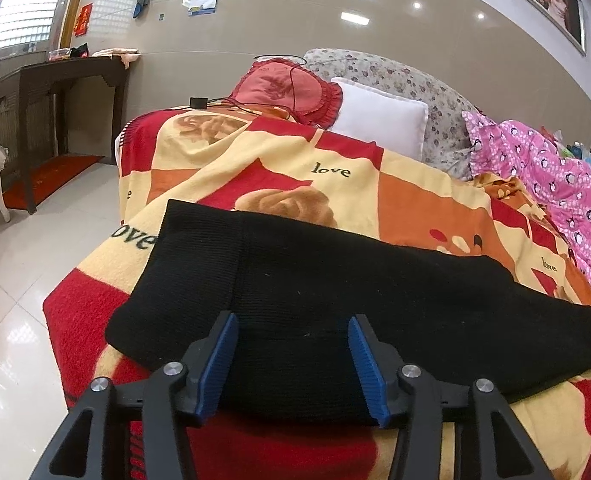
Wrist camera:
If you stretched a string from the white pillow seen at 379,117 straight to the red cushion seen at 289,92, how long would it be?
0.332 m

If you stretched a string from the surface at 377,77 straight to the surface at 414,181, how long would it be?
0.794 m

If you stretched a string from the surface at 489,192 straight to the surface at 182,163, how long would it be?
0.921 m

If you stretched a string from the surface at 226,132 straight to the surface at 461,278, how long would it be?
0.509 m

